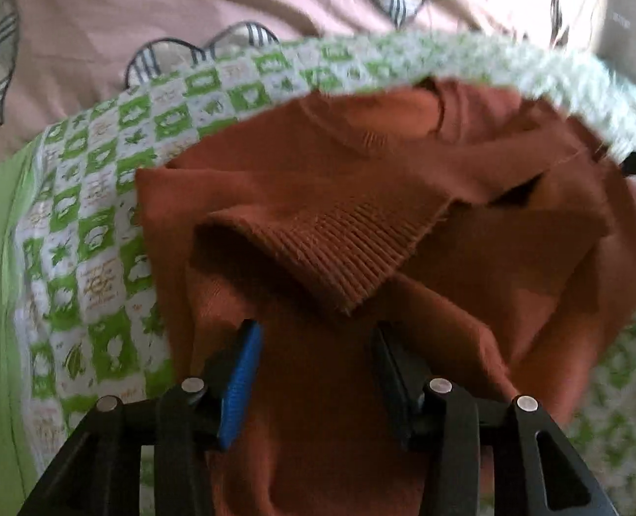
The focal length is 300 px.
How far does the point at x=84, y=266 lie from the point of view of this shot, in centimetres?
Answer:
19.0 centimetres
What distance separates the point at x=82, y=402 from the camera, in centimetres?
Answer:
14.3 centimetres
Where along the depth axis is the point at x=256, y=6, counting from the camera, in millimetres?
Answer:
278 millimetres
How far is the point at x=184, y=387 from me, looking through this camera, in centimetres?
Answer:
7.5 centimetres
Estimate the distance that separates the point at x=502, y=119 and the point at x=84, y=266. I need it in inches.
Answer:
17.2 inches
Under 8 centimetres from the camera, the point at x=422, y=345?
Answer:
No
